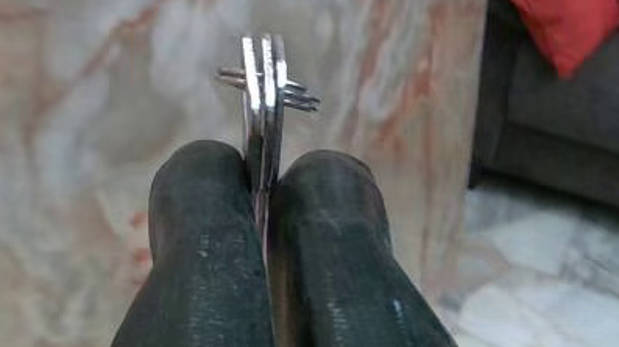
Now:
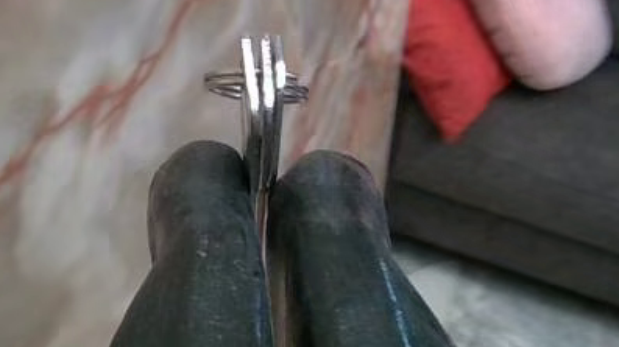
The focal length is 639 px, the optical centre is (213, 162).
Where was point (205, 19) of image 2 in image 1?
out of view
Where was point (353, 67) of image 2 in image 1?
out of view
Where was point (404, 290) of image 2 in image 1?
on the gripper
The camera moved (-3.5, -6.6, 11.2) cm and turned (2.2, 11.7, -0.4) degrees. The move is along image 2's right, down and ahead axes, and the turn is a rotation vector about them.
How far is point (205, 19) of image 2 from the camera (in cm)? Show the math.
Match in image 1: out of view, so can't triangulate
Estimated depth ≈ 28.6 cm
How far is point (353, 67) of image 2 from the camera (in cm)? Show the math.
Match in image 1: out of view, so can't triangulate
Estimated depth ≈ 52.2 cm
